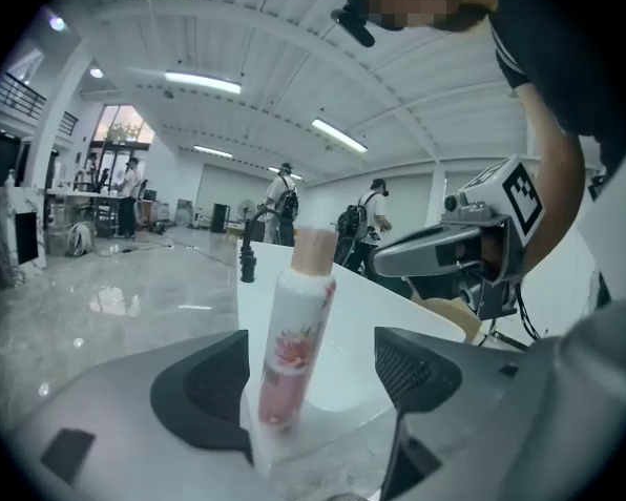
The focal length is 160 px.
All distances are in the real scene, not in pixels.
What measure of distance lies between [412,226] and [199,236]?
560.5 cm

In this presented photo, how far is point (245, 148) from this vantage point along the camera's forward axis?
4360 millimetres

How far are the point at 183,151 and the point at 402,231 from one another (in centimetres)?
756.5

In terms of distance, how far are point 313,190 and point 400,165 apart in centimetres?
333.0

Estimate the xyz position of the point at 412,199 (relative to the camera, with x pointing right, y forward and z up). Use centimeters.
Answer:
(232.8, 328.2, 122.7)

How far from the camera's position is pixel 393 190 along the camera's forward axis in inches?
145.12

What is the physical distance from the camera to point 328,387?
0.681ft

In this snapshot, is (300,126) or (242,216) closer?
(300,126)

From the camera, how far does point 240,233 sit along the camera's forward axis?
157.97 inches

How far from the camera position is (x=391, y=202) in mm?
3719

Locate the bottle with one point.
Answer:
(293, 338)

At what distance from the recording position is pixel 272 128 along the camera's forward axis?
3226mm

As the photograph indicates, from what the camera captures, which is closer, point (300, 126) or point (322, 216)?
point (300, 126)

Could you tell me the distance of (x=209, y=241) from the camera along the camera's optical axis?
3.839m

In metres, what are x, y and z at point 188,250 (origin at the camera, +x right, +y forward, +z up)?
(-2.405, 2.629, 0.010)

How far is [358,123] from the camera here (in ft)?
8.311

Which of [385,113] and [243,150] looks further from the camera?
[243,150]

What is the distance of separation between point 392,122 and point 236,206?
5386 mm
